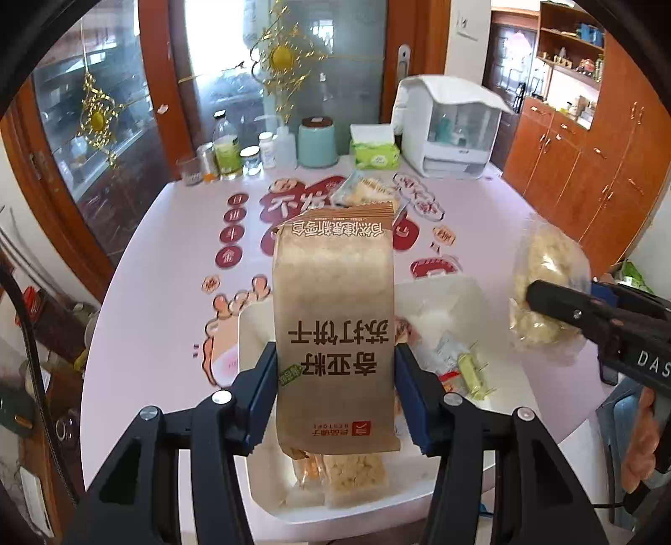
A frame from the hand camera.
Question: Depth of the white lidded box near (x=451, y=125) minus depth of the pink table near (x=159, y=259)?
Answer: The distance from the camera to the white lidded box near (x=451, y=125) exceeds that to the pink table near (x=159, y=259) by 3.3 inches.

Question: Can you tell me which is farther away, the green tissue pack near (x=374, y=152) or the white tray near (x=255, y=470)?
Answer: Given the green tissue pack near (x=374, y=152) and the white tray near (x=255, y=470), the farther one from the lens is the green tissue pack.

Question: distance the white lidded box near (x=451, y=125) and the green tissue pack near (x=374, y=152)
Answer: Measured in 3D, the distance from the white lidded box near (x=451, y=125) to the green tissue pack near (x=374, y=152) is 9.1 inches.

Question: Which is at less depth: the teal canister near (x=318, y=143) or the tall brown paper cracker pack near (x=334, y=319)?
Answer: Of the teal canister near (x=318, y=143) and the tall brown paper cracker pack near (x=334, y=319), the lower depth value goes to the tall brown paper cracker pack.

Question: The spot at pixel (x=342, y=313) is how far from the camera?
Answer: The depth of the spot at pixel (x=342, y=313) is 4.4 inches.

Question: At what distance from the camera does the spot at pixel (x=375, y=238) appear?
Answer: From the viewpoint of this photo, the spot at pixel (x=375, y=238) is 4.7 inches away.

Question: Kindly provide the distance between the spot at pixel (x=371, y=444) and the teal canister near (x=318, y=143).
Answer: Taking depth into account, the spot at pixel (x=371, y=444) and the teal canister near (x=318, y=143) are 26.4 inches apart.

